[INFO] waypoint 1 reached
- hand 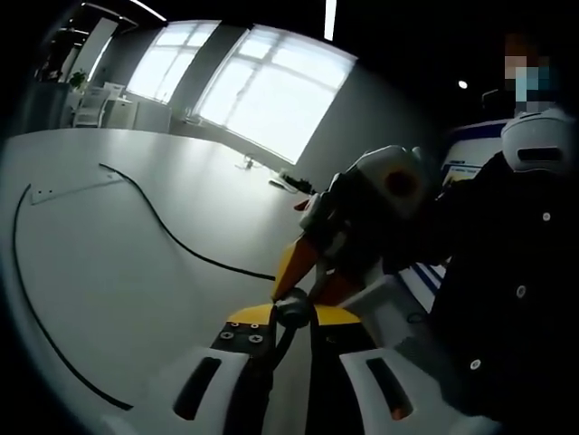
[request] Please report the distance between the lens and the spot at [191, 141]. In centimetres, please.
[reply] approx. 122.3 cm
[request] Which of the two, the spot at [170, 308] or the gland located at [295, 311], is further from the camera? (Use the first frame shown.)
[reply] the spot at [170, 308]
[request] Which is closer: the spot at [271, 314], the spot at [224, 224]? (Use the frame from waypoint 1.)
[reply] the spot at [271, 314]
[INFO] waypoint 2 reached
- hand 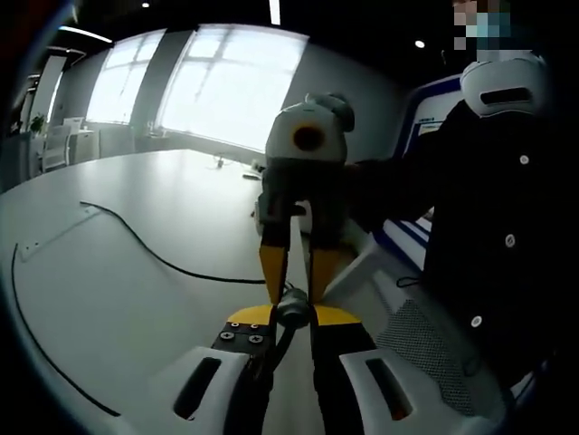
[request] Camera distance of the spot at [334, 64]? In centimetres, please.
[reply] approx. 181.0 cm
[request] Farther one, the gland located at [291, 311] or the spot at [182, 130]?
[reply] the spot at [182, 130]
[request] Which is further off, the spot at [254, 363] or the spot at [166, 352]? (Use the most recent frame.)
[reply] the spot at [166, 352]
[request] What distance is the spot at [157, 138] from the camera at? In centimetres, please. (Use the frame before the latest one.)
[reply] approx. 85.6 cm
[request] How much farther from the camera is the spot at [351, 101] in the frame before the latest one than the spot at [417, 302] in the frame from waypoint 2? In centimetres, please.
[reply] 176.0 cm
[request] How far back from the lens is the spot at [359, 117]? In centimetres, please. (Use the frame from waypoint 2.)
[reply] approx. 204.1 cm
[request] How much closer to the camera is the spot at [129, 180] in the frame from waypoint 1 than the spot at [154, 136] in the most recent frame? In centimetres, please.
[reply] 147.3 cm
